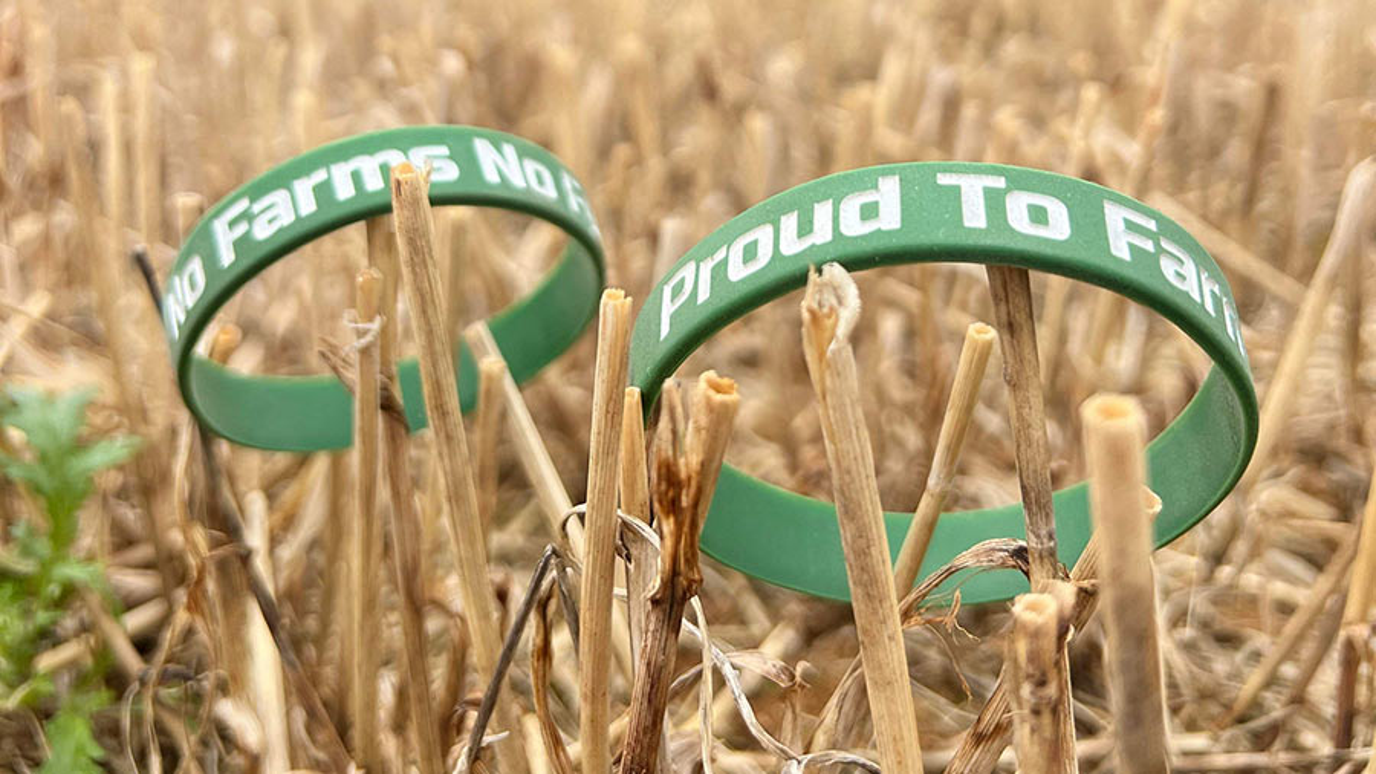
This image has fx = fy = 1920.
A straight line from the green wristband at [953, 236] to the cut straw stalk at [546, 479] would be 0.067 meters long.
In this image, the depth of the green wristband at [953, 236] is roughly 0.190 meters.
For the spot at [1211, 618] versus the spot at [201, 268], the deeper object is the spot at [1211, 618].
